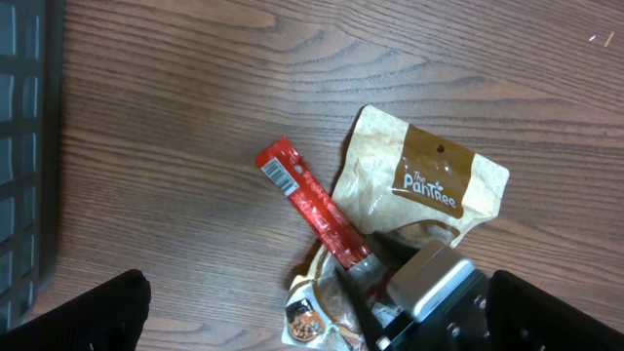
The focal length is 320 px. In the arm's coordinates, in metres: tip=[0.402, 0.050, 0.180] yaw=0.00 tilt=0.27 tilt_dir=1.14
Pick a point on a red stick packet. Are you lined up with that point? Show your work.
Red stick packet: pixel (280, 162)
Spot straight below the gripper: (288, 171)
Gap right in the image ~ -0.006 m
Gap up in the image ~ 0.008 m
Image right, in the arm's axes = (cos(yaw), sin(yaw)) = (cos(0.00), sin(0.00)) = (1.000, 0.000)
Image up, in the arm's axes = (-sin(yaw), cos(yaw)) = (0.000, 1.000)
Move = gap right * image right + gap up * image up = -0.006 * (1.000, 0.000) + 0.008 * (0.000, 1.000) = (-0.006, 0.008) m
New position = tip + move = (0.402, 0.050) + (-0.006, 0.008) = (0.396, 0.058) m
Distance to move = sqrt((-0.006)**2 + 0.008**2) = 0.010 m
Lined up (within 0.02 m)? 0.010 < 0.02, so yes
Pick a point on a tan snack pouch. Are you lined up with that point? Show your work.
Tan snack pouch: pixel (419, 190)
Spot straight below the gripper: (288, 171)
Gap right in the image ~ 0.110 m
Gap up in the image ~ -0.013 m
Image right, in the arm's axes = (cos(yaw), sin(yaw)) = (cos(0.00), sin(0.00)) = (1.000, 0.000)
Image up, in the arm's axes = (-sin(yaw), cos(yaw)) = (0.000, 1.000)
Move = gap right * image right + gap up * image up = 0.110 * (1.000, 0.000) + (-0.013) * (0.000, 1.000) = (0.110, -0.013) m
New position = tip + move = (0.402, 0.050) + (0.110, -0.013) = (0.512, 0.037) m
Distance to move = sqrt(0.110**2 + (-0.013)**2) = 0.111 m
Lined up (within 0.02 m)? 0.111 >= 0.02, so no
